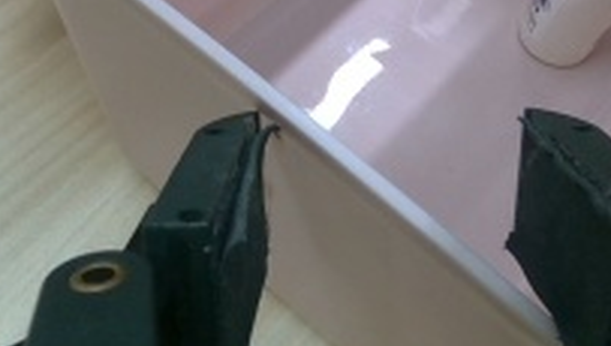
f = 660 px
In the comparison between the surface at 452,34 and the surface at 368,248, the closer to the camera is the surface at 368,248.
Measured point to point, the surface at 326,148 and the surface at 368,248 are 2.3 cm apart.
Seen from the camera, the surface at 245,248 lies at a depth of 8.1 cm.
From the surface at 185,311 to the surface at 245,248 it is 1.2 cm.
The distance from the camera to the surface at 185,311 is 7.3 cm.
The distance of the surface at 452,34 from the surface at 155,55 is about 17.2 cm.
